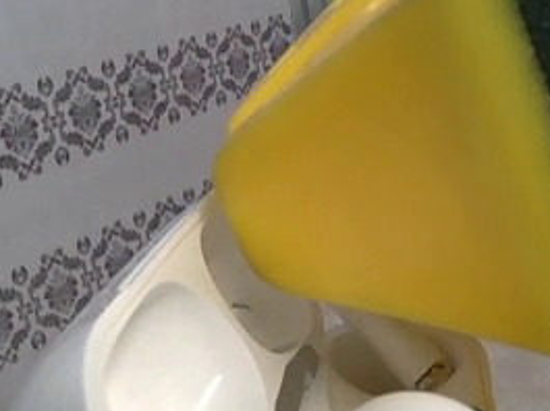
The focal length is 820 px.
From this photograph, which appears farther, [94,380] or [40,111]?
[40,111]

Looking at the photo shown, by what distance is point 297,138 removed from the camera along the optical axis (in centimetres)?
7.0

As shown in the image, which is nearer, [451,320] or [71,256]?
[451,320]

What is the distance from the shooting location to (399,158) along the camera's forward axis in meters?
0.063

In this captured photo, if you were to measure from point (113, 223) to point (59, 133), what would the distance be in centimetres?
9.1

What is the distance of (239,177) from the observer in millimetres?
78

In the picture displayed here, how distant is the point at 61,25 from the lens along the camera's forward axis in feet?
2.133

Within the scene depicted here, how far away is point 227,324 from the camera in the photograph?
0.251 feet

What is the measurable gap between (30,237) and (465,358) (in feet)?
1.984

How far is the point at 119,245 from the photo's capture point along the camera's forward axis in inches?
28.29

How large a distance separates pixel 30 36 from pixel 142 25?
10.5cm

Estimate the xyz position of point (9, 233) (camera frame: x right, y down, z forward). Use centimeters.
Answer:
(-19.5, 2.1, 63.9)

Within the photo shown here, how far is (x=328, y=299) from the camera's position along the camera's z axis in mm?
78

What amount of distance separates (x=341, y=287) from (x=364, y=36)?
0.025 meters

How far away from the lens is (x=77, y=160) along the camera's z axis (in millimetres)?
677

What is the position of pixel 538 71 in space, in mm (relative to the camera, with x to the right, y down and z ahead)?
(18, -9, 54)

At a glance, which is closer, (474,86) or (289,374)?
(474,86)

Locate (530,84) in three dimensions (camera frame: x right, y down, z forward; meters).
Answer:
(0.017, -0.008, 0.054)

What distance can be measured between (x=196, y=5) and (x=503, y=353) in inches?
15.95

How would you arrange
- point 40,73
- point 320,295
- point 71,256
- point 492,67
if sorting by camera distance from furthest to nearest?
point 71,256, point 40,73, point 320,295, point 492,67

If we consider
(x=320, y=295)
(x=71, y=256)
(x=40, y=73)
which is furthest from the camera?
(x=71, y=256)

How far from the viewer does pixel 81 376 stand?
0.055 meters
